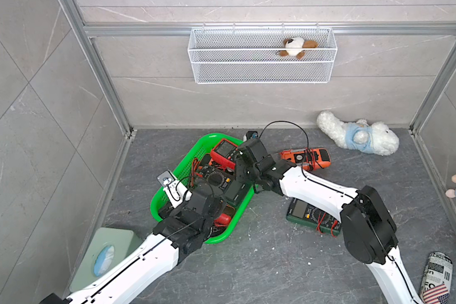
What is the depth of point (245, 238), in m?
0.932
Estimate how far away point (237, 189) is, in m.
0.948
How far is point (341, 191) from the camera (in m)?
0.610
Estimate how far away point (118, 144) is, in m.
1.242
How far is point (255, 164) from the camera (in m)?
0.759
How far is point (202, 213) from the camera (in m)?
0.626
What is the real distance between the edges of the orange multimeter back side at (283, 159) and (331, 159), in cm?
17.4
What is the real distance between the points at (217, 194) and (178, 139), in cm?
61.8
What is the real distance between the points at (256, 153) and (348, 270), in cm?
44.3
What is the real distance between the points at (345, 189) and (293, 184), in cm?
11.7
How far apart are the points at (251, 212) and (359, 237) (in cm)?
48.0
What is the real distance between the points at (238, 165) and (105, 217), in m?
0.496
